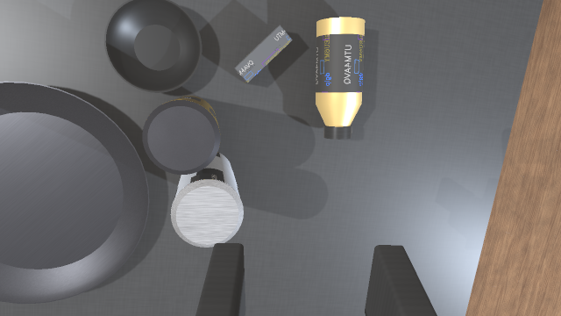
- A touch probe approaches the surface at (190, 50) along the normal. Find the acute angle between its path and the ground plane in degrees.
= 52
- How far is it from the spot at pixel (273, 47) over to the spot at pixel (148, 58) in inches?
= 4.9
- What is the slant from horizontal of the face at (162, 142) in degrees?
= 0
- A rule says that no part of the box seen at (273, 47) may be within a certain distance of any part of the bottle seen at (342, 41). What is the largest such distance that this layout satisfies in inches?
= 1.1
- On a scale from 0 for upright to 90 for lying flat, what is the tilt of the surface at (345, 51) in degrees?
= 84
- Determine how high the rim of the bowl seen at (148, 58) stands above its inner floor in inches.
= 0.8
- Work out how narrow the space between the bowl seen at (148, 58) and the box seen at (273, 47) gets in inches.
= 1.3
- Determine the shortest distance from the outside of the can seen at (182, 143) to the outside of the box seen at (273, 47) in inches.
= 1.7
